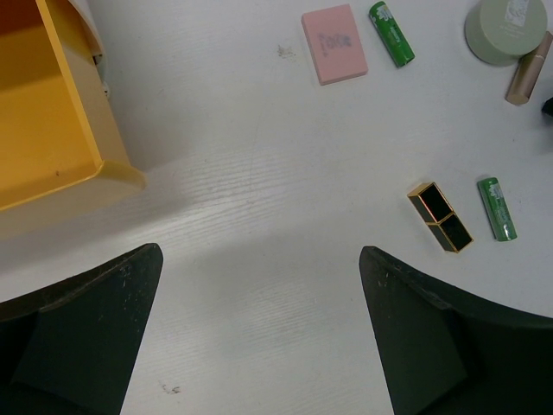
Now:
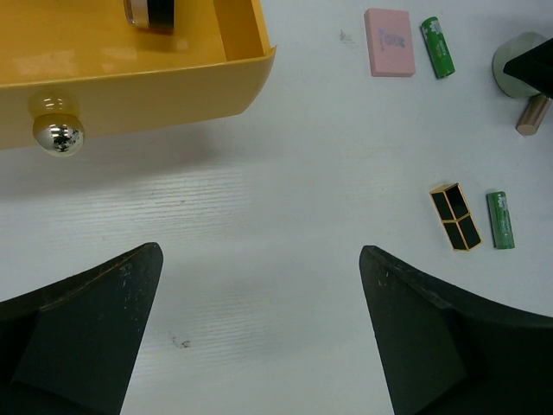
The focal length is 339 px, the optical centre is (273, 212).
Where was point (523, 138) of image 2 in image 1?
[516, 108]
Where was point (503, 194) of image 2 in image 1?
[494, 180]
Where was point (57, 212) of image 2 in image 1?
hidden
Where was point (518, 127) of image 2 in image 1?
[507, 97]
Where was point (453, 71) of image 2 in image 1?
[412, 57]
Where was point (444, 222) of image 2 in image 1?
[428, 224]
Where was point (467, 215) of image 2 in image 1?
[451, 215]
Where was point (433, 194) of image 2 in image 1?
[410, 197]
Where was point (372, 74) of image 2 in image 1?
[320, 83]
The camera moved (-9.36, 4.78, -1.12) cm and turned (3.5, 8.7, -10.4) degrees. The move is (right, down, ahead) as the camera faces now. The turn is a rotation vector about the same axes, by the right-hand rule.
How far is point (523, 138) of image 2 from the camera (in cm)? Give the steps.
Same point in image 1: (516, 108)
Lens distortion: small
Corrected for the turn = (516, 108) rotated by (-3.5, -8.7, 10.4) degrees = (454, 175)
Parallax in x = 454 - 523 = -69 px
Pixels from centre = 454 - 273 = 181 px
Depth = (focal length × move right - pixels from centre × move ahead) / parallax = (339 × (-9.36) - 181 × (-1.12)) / (-69) = (-3173.04 - (-202.72)) / (-69) = -2970.32 / (-69) = 43.0 cm
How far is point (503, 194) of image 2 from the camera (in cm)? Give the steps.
Same point in image 1: (494, 180)
Lens distortion: small
Corrected for the turn = (494, 180) rotated by (-3.5, -8.7, 10.4) degrees = (427, 235)
Parallax in x = 427 - 503 = -76 px
Pixels from centre = 427 - 273 = 154 px
Depth = (focal length × move right - pixels from centre × move ahead) / parallax = (339 × (-9.36) - 154 × (-1.12)) / (-76) = (-3173.04 - (-172.48)) / (-76) = -3000.56 / (-76) = 39.5 cm
